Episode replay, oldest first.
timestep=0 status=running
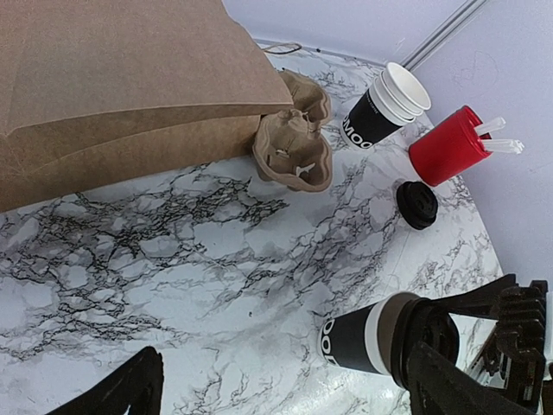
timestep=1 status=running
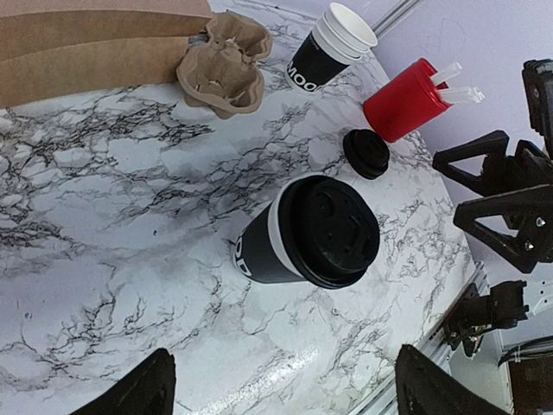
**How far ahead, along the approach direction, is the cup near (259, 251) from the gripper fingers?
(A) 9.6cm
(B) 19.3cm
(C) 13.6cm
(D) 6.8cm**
(C) 13.6cm

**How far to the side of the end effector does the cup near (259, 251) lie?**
left 1.9cm

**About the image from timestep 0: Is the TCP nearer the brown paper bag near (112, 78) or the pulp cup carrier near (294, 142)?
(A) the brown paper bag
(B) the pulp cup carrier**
(A) the brown paper bag

